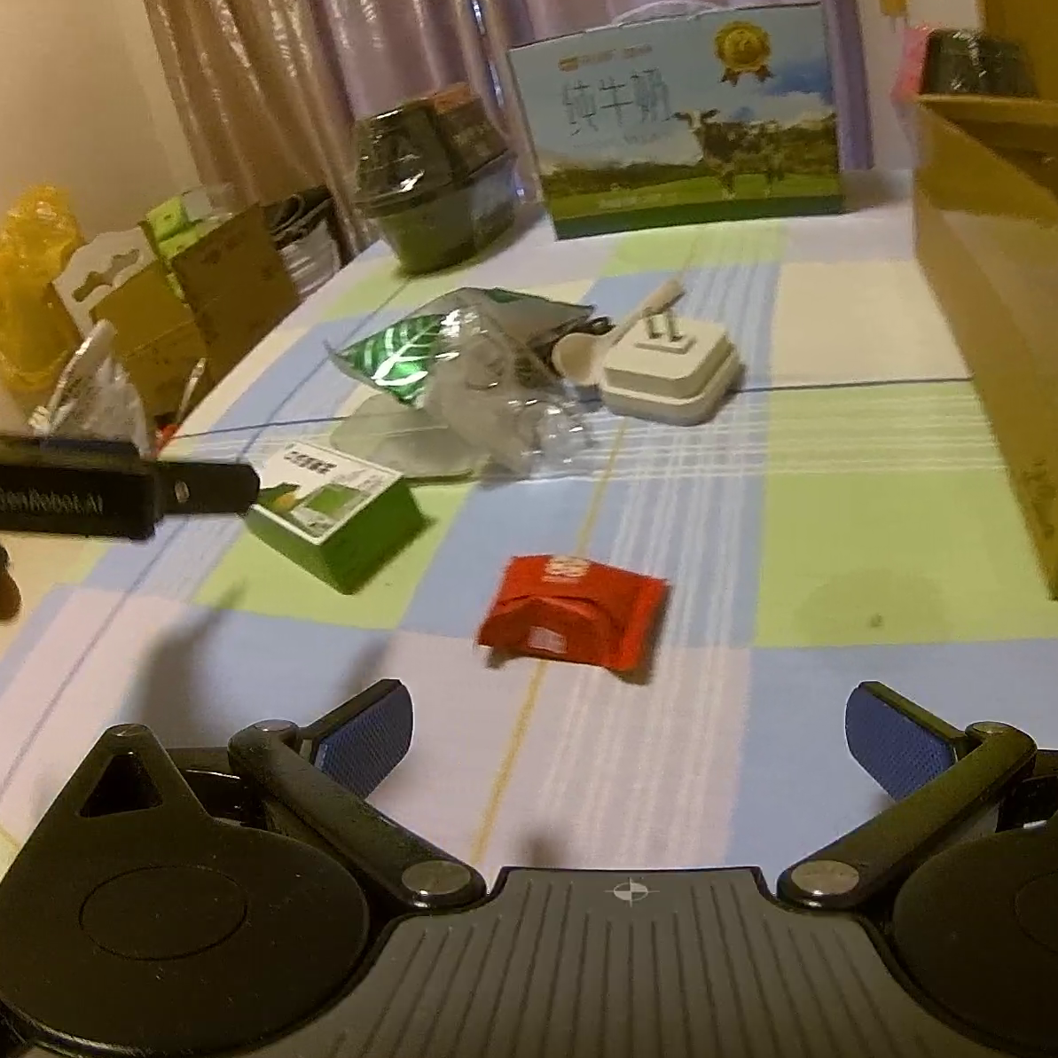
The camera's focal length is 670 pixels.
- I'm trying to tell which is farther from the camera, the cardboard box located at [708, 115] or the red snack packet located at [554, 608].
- The cardboard box
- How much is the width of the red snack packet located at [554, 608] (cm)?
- 3.7cm
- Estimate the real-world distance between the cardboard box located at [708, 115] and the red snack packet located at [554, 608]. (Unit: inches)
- 18.1in
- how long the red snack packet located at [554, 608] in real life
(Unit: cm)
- 5.6cm
